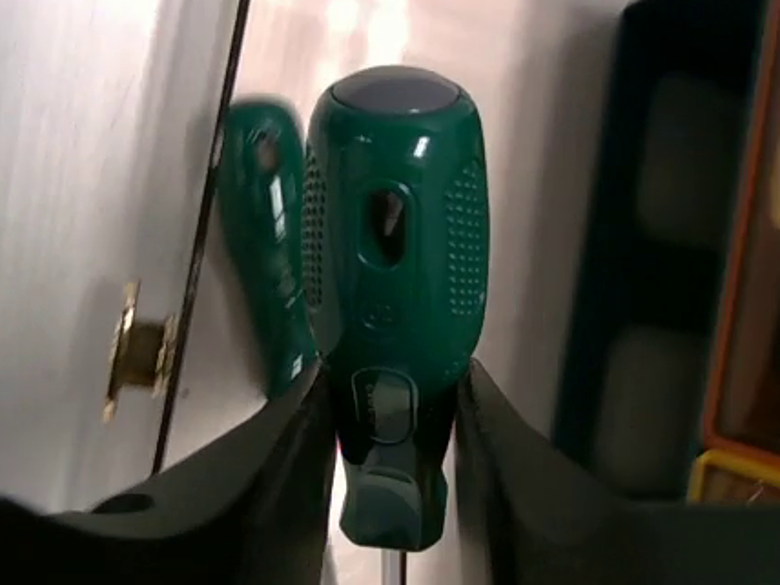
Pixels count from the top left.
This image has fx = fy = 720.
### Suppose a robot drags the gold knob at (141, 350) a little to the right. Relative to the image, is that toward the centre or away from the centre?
toward the centre

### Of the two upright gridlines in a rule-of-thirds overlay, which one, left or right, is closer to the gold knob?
left

